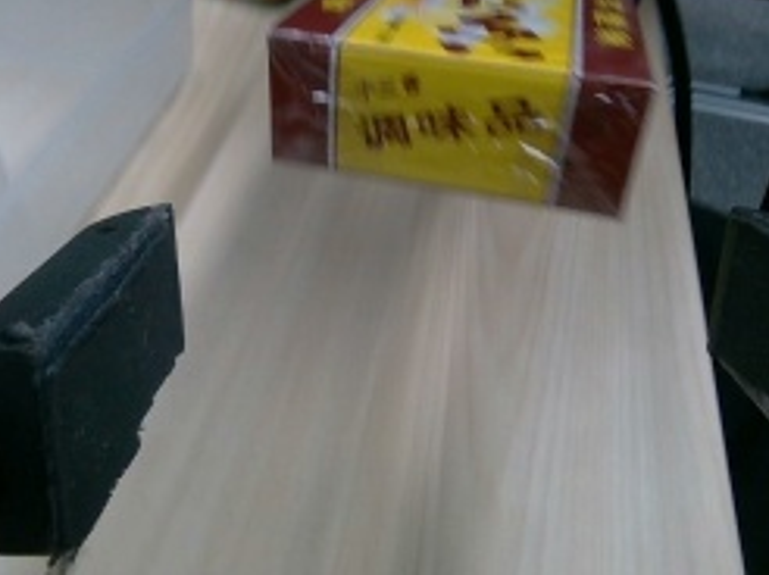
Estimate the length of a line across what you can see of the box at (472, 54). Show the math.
Actual span ≈ 6.9 cm
Endpoints: (282, 23), (652, 84)
Span in the image = √((652 - 282)² + (84 - 23)²) = 375 px
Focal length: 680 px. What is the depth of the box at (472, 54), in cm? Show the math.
Depth = focal length × actual span / span in the image = 680 × 6.9 / 375 = 12.5 cm
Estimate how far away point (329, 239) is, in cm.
24.4
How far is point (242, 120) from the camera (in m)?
0.284
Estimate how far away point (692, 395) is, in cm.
21.2
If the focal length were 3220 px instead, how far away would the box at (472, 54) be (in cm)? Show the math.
Depth = focal length × actual span / span in the image = 3220 × 6.9 / 375 = 59.2 cm
